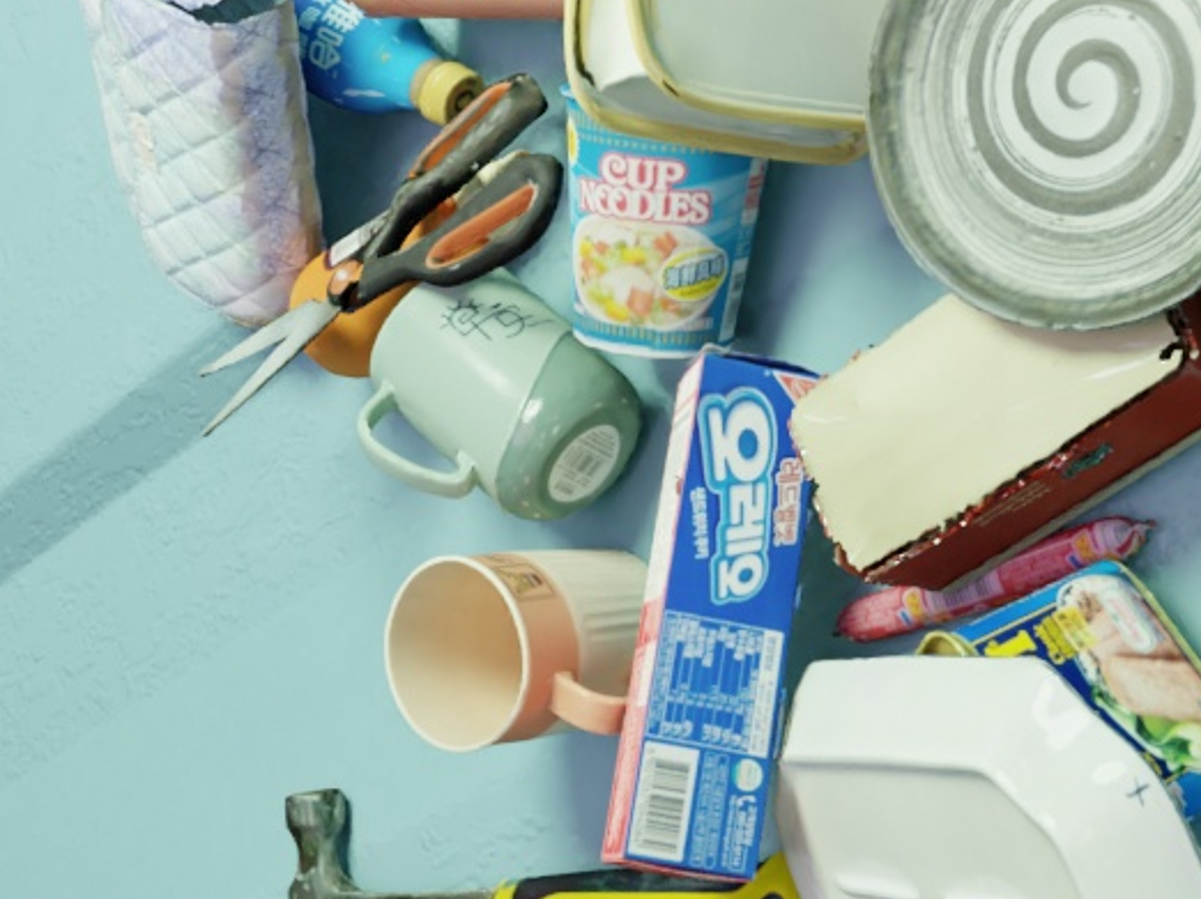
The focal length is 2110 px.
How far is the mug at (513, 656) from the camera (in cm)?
92.0
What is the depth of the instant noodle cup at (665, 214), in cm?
91.5
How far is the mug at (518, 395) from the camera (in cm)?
95.7
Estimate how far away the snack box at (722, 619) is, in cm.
85.6
